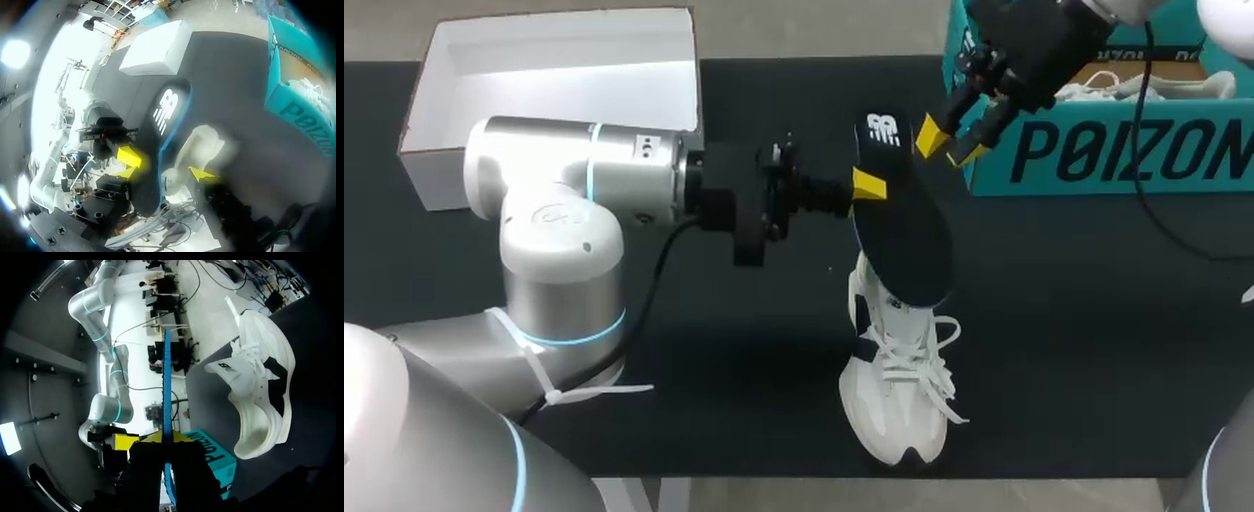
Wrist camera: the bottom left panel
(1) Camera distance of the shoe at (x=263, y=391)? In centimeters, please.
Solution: Approximately 11.2 cm
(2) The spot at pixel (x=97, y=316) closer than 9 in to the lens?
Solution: No
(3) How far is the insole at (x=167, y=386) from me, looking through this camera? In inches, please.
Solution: Approximately 4.3 in
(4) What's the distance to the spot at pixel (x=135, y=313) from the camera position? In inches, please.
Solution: Approximately 122.6 in
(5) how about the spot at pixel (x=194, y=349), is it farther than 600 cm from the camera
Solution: No
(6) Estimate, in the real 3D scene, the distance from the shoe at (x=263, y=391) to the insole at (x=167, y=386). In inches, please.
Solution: Approximately 5.2 in
